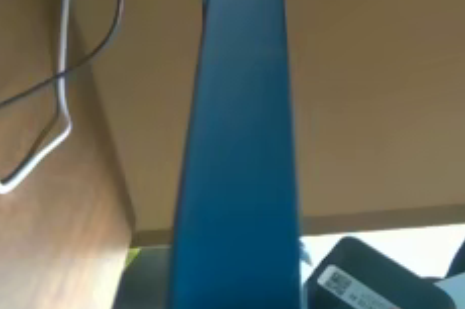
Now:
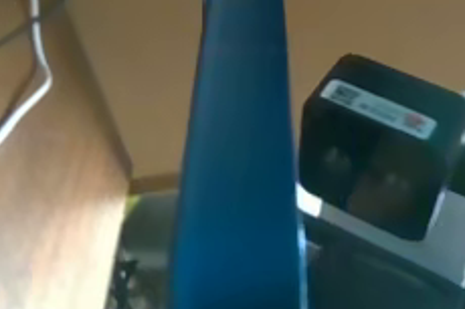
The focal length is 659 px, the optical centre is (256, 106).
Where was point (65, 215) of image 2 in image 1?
[71, 257]
